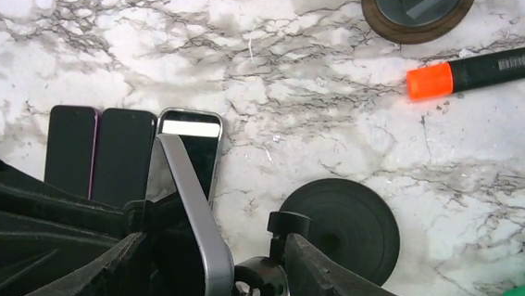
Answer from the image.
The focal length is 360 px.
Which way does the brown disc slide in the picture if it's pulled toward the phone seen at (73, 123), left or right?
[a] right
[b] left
b

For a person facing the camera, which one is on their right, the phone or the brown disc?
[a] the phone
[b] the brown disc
a

